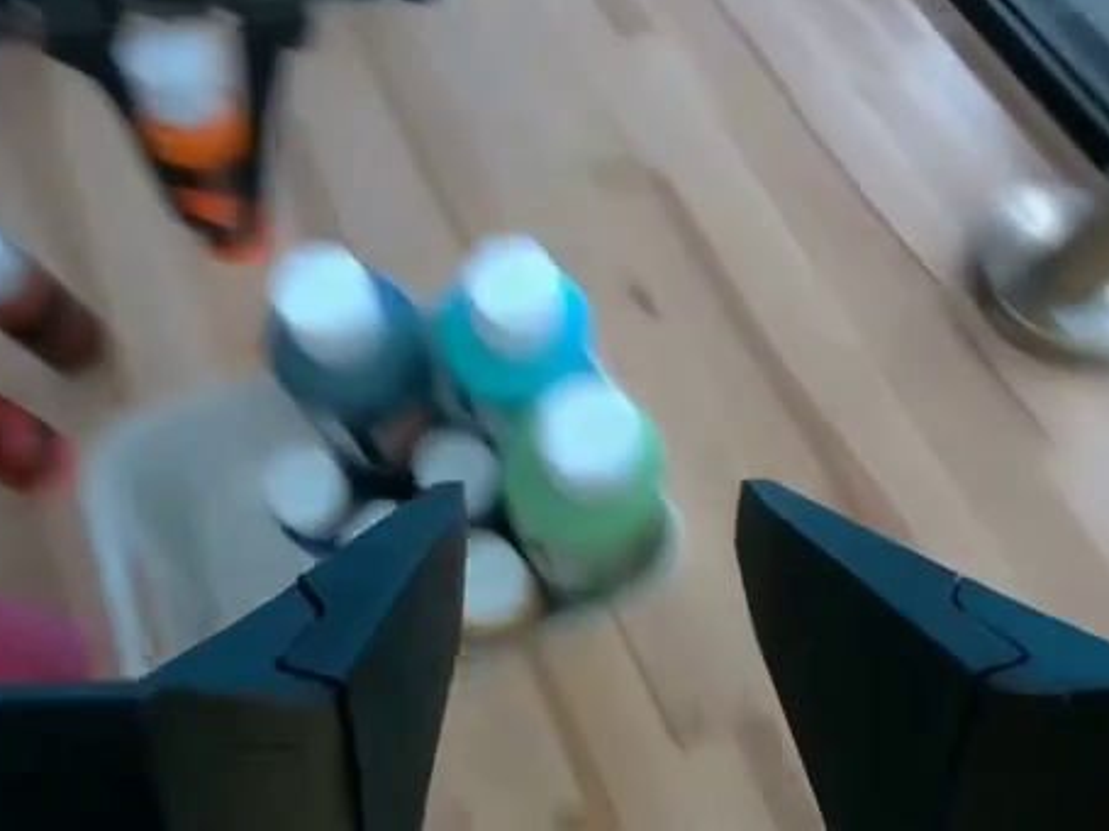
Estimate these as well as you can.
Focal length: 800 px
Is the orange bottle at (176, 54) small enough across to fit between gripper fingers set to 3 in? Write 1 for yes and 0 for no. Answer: 1
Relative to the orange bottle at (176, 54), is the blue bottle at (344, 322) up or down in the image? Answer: down
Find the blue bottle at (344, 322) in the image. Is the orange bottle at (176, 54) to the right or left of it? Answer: left
